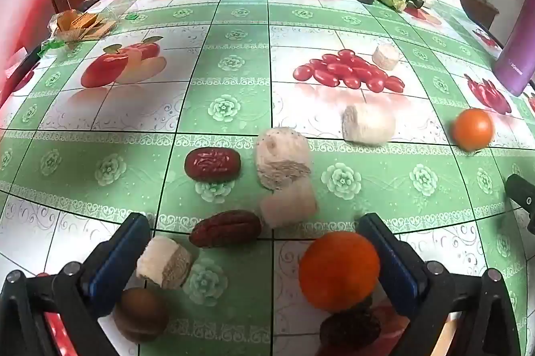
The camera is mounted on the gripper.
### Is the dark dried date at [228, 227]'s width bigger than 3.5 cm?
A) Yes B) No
B

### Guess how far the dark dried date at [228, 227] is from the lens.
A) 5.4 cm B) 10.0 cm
B

